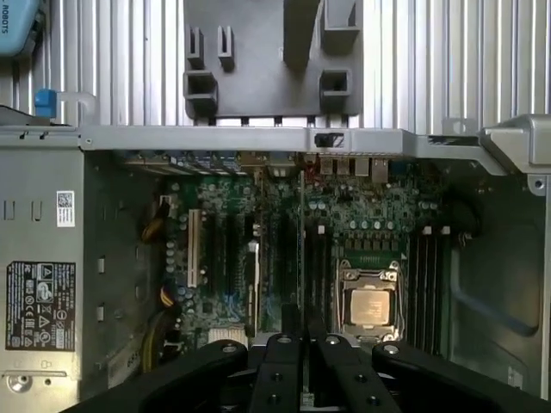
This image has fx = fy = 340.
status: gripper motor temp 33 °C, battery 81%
Depth estimate for the CPU socket at pixel (370, 303), please. Reply in plain English.
The picture puts the CPU socket at pixel (370, 303) at a depth of 14.8in.
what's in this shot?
A top-down view into an open computer case with its motherboard exposed, a black gripper at the bottom edge and a dark fixture on a ridged metal surface at the top.
i need the depth for pixel (521, 185)
Reply in plain English.
The distance from the camera to pixel (521, 185) is 10.4in.
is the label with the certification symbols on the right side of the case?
No, that label is on the left side of the case.
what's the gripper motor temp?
The gripper motor is at 33 °C.
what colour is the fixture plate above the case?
It's dark grey.
Of pixel (100, 378) and the ram at pixel (302, 275), which sits deeper in the scene? Reply in plain English.
Out of pixel (100, 378) and the ram at pixel (302, 275), the one further from the camera is the ram at pixel (302, 275).
Would you say the green motherboard at pixel (232, 206) is behind pixel (138, 192), depth-wise, from the camera's view?
Yes.
